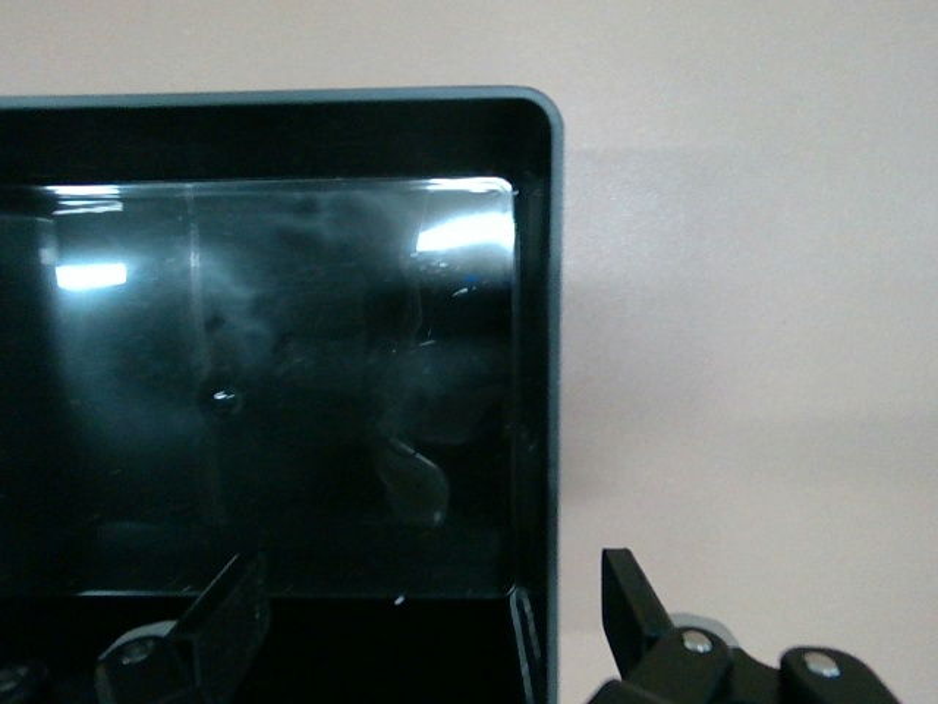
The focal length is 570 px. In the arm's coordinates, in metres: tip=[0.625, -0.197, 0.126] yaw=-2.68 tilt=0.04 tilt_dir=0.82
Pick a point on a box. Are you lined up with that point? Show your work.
Box: at (279, 301)
Spot straight below the gripper: (460, 433)
Offset right in the image ≈ -0.092 m
Offset up in the image ≈ 0.070 m
Image right, in the arm's axes = (cos(yaw), sin(yaw)) = (cos(-2.68), sin(-2.68)) = (-0.895, -0.445)
Image up, in the arm's axes = (-sin(yaw), cos(yaw)) = (0.445, -0.895)
Move = offset right × image right + offset up × image up = -0.092 × (-0.895, -0.445) + 0.070 × (0.445, -0.895) = (0.113, -0.022) m
Goal = tip + move = (0.625, -0.197) + (0.113, -0.022) = (0.738, -0.219) m
Distance to move = √(0.113² + (-0.022)²) = 0.115 m
Lined up (within 0.02 m)? 0.115 ≥ 0.02, so no
